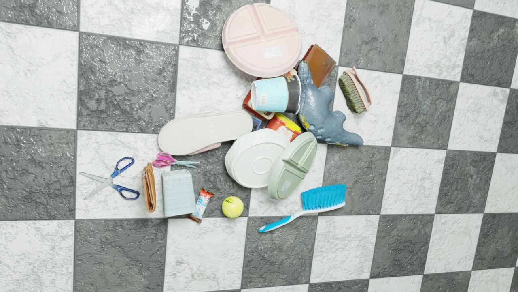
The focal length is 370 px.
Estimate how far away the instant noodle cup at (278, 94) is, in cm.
100.8
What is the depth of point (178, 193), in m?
1.01
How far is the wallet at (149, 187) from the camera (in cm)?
100.3
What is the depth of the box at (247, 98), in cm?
109.2
